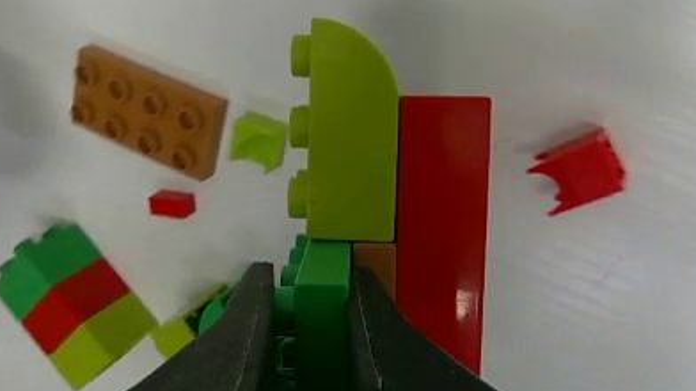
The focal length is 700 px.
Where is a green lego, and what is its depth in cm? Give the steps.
Location: (345, 125)
Opposite edges: (341, 238), (346, 27)
Size in the image = √((346 - 341)² + (238 - 27)²) = 211 px
True size ≈ 4.5 cm
Depth = focal length × true size / size in the image = 700 × 4.5 / 211 = 14.9 cm
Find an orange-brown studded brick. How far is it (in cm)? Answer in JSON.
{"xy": [132, 105], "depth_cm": 26.3}
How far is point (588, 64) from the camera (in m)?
0.200
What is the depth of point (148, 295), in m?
0.300
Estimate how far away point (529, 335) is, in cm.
23.3
